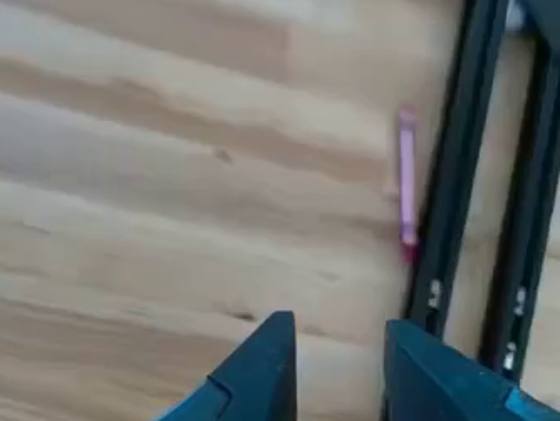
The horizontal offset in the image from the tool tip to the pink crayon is 50 millimetres right.
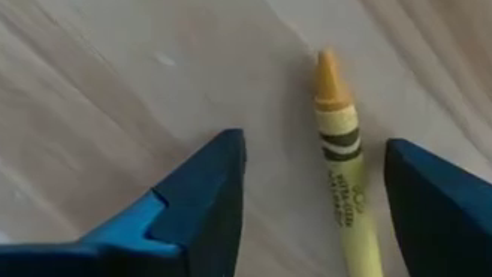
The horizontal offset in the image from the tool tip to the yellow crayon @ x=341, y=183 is 3 millimetres right.
